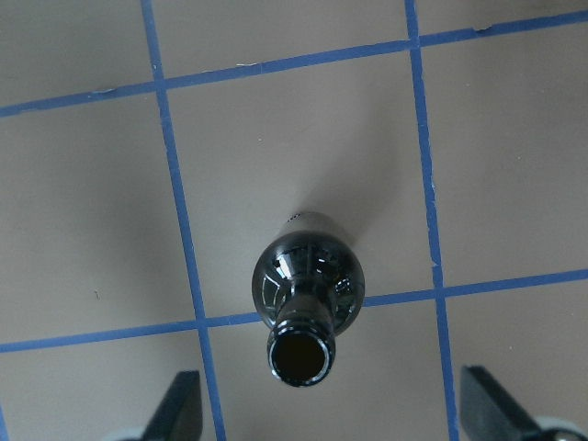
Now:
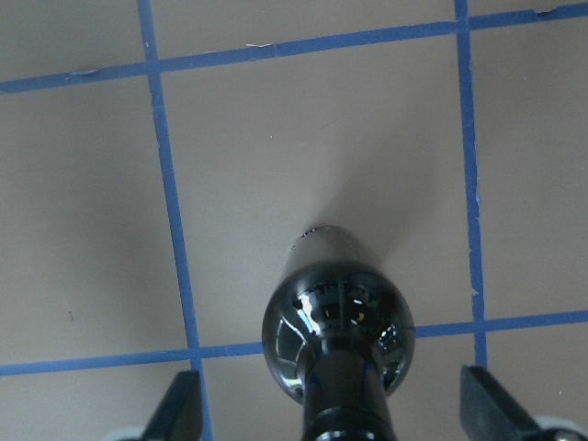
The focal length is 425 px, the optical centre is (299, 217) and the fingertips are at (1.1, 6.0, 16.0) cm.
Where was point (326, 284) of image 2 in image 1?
[298, 248]
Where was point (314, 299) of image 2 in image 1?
[289, 259]
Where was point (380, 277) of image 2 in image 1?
[344, 245]
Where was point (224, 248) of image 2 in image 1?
[224, 234]
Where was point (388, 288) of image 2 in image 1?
[346, 252]
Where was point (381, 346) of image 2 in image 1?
[336, 292]
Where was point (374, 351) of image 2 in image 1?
[330, 293]
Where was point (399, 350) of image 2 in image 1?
[351, 296]
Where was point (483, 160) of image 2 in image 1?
[436, 153]
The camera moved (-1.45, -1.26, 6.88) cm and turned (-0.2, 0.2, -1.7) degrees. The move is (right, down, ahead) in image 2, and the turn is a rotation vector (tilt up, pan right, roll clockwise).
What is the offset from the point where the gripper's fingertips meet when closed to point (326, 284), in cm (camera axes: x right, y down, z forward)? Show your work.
Match in image 1: (298, 248)
Lens distortion: small
With the camera's turn undone = (298, 248) rotated by (0.2, -0.2, 1.7) degrees = (296, 246)
Parallax in y = 246 - 284 = -38 px
Pixels from centre = 246 - 217 = 29 px
Depth = (focal length * move down - pixels from centre * move ahead) / parallax = (425 * (-1.26) - 29 * 6.88) / (-38) = (-535.5 - 199.52) / (-38) = -735.02 / (-38) = 19.3 cm
Right of the camera = (x - centre x) * depth / focal length = (326 - 299) * 19.3 / 425 = 1.2 cm
Down from the camera = (y - centre y) * depth / focal length = (284 - 217) * 19.3 / 425 = 3.0 cm
From the fingertips = (right, down, depth) - fingertips = (1.2, 3.0, 19.3) - (1.1, 6.0, 16.0) = (0.1, -3.0, 3.3) cm
Between the fingers? no
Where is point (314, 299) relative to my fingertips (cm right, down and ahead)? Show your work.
Match in image 1: (289, 259)
Lens distortion: small
With the camera's turn undone = (289, 259) rotated by (0.2, -0.2, 1.7) degrees = (286, 257)
Parallax in y = 257 - 299 = -42 px
Pixels from centre = 257 - 217 = 40 px
Depth = (focal length * move down - pixels from centre * move ahead) / parallax = (425 * (-1.26) - 40 * 6.88) / (-42) = (-535.5 - 275.2) / (-42) = -810.7 / (-42) = 19.3 cm
Right of the camera = (x - centre x) * depth / focal length = (314 - 299) * 19.3 / 425 = 0.7 cm
Down from the camera = (y - centre y) * depth / focal length = (299 - 217) * 19.3 / 425 = 3.7 cm
From the fingertips = (right, down, depth) - fingertips = (0.7, 3.7, 19.3) - (1.1, 6.0, 16.0) = (-0.4, -2.3, 3.3) cm
Between the fingers? no
